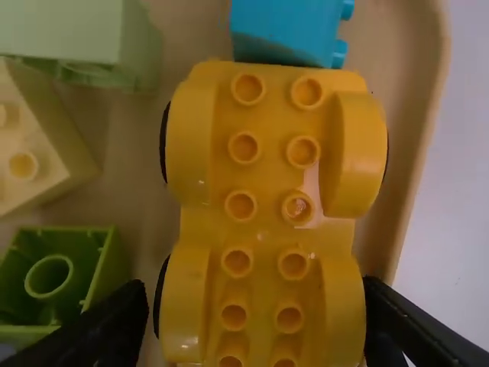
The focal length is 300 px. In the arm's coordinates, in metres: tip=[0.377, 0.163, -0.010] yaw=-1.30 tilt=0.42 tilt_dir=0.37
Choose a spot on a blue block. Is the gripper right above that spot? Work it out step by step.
Blue block: pixel (282, 31)
Going straight down, the gripper lands at: (252, 294)
Error right in the picture ≈ 0.008 m
Error up in the picture ≈ 0.075 m
Picture right, in the arm's axes = (cos(yaw), sin(yaw)) = (cos(-1.30), sin(-1.30)) = (0.267, -0.964)
Picture up, in the arm's axes = (-sin(yaw), cos(yaw)) = (0.964, 0.267)
Move = error right × picture right + error up × picture up = 0.008 × (0.267, -0.964) + 0.075 × (0.964, 0.267) = (0.074, 0.012) m
New position = tip + move = (0.377, 0.163) + (0.074, 0.012) = (0.451, 0.175) m
Length of the move = √(0.074² + 0.012²) = 0.075 m
Lined up (within 0.02 m)? 0.075 ≥ 0.02, so no
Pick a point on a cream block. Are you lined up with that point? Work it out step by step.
Cream block: pixel (46, 146)
Going straight down, the gripper lands at: (252, 294)
Error right in the picture ≈ -0.059 m
Error up in the picture ≈ 0.046 m
Picture right, in the arm's axes = (cos(yaw), sin(yaw)) = (cos(-1.30), sin(-1.30)) = (0.267, -0.964)
Picture up, in the arm's axes = (-sin(yaw), cos(yaw)) = (0.964, 0.267)
Move = error right × picture right + error up × picture up = -0.059 × (0.267, -0.964) + 0.046 × (0.964, 0.267) = (0.029, 0.069) m
New position = tip + move = (0.377, 0.163) + (0.029, 0.069) = (0.406, 0.232) m
Length of the move = √(0.029² + 0.069²) = 0.075 m
Lined up (within 0.02 m)? 0.075 ≥ 0.02, so no
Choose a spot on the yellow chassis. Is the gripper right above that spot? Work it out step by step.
Yellow chassis: pixel (267, 199)
Going straight down, the gripper lands at: (252, 294)
Error right in the picture ≈ 0.005 m
Error up in the picture ≈ 0.032 m
Picture right, in the arm's axes = (cos(yaw), sin(yaw)) = (cos(-1.30), sin(-1.30)) = (0.267, -0.964)
Picture up, in the arm's axes = (-sin(yaw), cos(yaw)) = (0.964, 0.267)
Move = error right × picture right + error up × picture up = 0.005 × (0.267, -0.964) + 0.032 × (0.964, 0.267) = (0.032, 0.004) m
New position = tip + move = (0.377, 0.163) + (0.032, 0.004) = (0.409, 0.167) m
Length of the move = √(0.032² + 0.004²) = 0.032 m
Lined up (within 0.02 m)? 0.032 ≥ 0.02, so no
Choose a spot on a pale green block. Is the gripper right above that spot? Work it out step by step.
Pale green block: pixel (61, 31)
Going straight down, the gripper lands at: (252, 294)
Error right in the picture ≈ -0.046 m
Error up in the picture ≈ 0.073 m
Picture right, in the arm's axes = (cos(yaw), sin(yaw)) = (cos(-1.30), sin(-1.30)) = (0.267, -0.964)
Picture up, in the arm's axes = (-sin(yaw), cos(yaw)) = (0.964, 0.267)
Move = error right × picture right + error up × picture up = -0.046 × (0.267, -0.964) + 0.073 × (0.964, 0.267) = (0.058, 0.064) m
New position = tip + move = (0.377, 0.163) + (0.058, 0.064) = (0.435, 0.227) m
Length of the move = √(0.058² + 0.064²) = 0.086 m
Lined up (within 0.02 m)? 0.086 ≥ 0.02, so no
